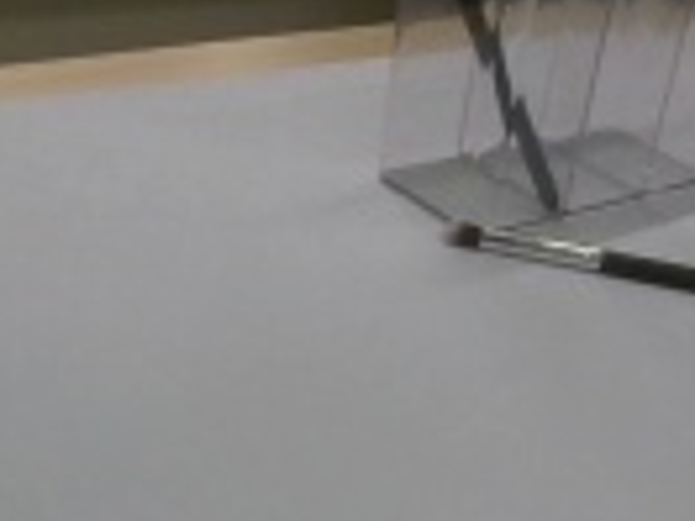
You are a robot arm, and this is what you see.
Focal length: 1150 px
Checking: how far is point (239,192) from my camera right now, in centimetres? 40.8 centimetres.
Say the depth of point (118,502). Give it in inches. 10.0 inches.
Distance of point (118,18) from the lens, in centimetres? 167.8 centimetres.
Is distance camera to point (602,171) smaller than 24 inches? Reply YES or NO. YES.
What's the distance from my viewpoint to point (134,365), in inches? 12.0 inches.
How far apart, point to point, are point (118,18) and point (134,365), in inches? 57.1 inches.
